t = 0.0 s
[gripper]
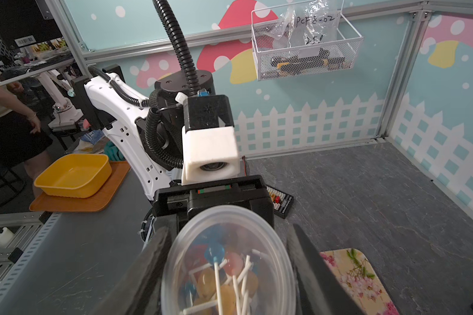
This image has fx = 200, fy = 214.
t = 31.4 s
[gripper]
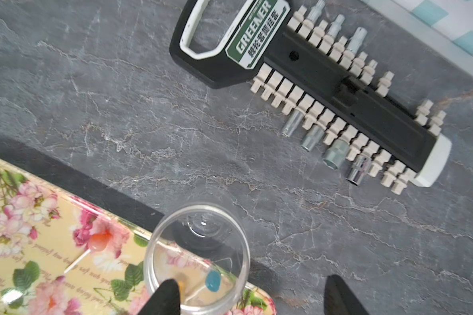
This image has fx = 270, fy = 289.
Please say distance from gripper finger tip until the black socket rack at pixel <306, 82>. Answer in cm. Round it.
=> 20
